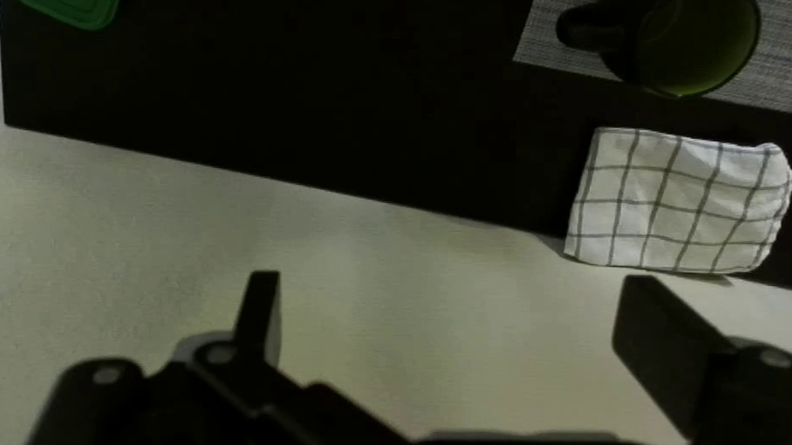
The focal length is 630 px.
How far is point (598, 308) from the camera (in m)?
0.58
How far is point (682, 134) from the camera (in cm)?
61.1
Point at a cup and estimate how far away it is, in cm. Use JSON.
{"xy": [684, 36], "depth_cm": 48.2}
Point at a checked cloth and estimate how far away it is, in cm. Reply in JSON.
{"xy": [680, 202], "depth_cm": 62.5}
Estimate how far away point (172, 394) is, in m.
0.11
